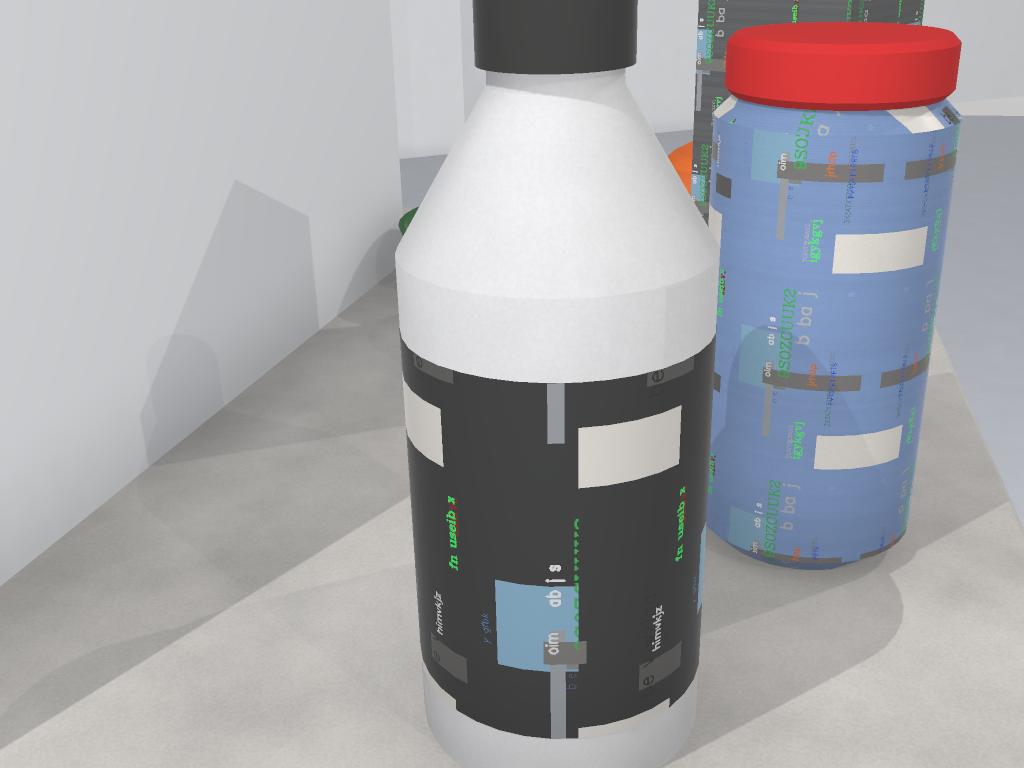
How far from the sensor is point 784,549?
0.999 feet

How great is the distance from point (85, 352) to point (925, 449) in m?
0.28

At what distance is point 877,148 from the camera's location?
0.26 metres

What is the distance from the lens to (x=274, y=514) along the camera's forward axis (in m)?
0.35

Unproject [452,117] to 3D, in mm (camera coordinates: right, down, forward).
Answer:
(-216, -968, 4048)

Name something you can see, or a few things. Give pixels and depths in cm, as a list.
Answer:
- bottle [558,407]: 20.0 cm

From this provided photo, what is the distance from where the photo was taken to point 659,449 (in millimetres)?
209

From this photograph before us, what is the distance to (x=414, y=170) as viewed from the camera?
3.85m

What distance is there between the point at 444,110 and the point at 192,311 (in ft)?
12.33

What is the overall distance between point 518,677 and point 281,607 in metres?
0.10

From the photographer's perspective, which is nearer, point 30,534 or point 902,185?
point 902,185

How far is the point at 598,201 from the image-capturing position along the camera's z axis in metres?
0.20

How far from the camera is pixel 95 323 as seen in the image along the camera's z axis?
34.5 cm

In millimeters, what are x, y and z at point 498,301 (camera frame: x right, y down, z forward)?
(-2, -14, 194)

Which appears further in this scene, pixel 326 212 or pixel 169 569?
pixel 326 212

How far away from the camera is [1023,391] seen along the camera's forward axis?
2024 millimetres

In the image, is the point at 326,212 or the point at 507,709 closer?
the point at 507,709

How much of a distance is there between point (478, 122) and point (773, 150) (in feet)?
0.31
